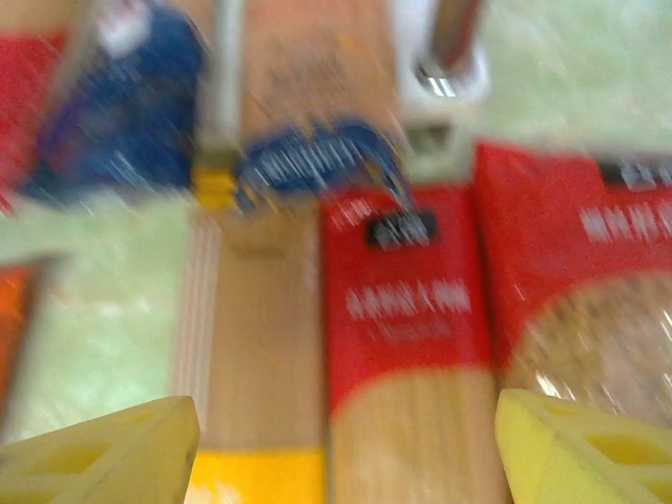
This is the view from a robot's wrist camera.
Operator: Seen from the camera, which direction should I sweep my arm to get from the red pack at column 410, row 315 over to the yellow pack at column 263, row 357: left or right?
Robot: Left
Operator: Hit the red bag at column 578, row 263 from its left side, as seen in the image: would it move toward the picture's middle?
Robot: No
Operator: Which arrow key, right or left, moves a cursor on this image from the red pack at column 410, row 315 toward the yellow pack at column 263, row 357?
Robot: Left
